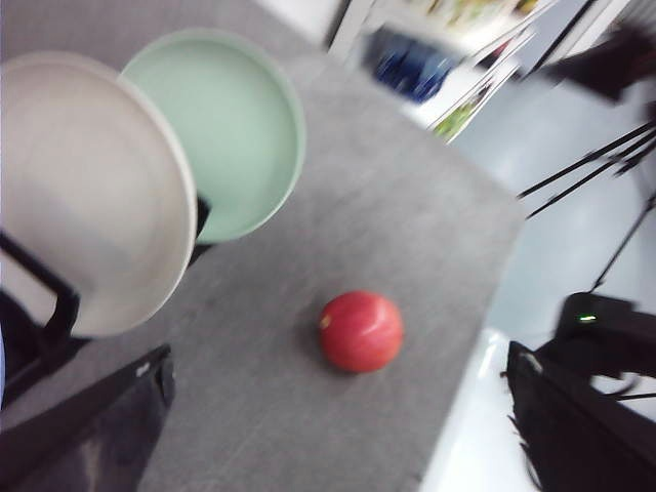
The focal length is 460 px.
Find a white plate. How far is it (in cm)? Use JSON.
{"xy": [98, 190], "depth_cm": 36.7}
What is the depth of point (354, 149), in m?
0.750
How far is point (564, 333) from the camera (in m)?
0.499
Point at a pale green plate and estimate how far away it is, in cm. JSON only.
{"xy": [231, 107], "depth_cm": 46.8}
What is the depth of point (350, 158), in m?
0.727
